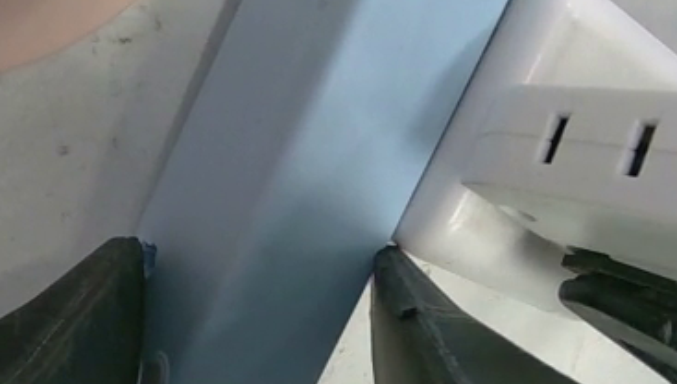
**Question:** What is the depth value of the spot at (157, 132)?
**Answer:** ~162 mm

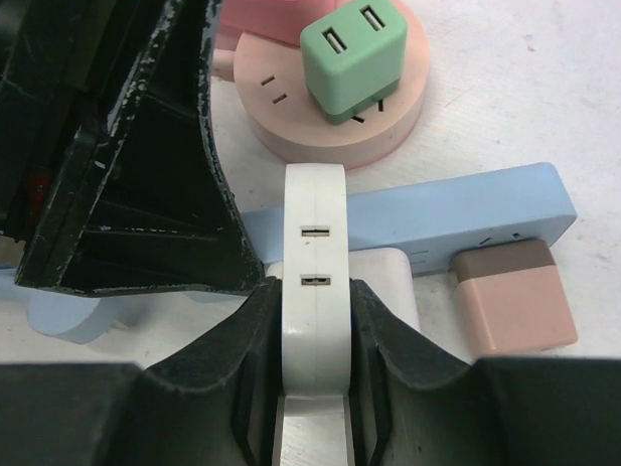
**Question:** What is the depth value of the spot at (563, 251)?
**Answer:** ~216 mm

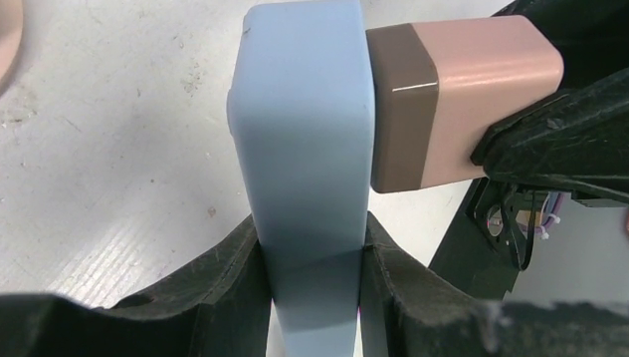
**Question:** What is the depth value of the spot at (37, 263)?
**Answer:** ~208 mm

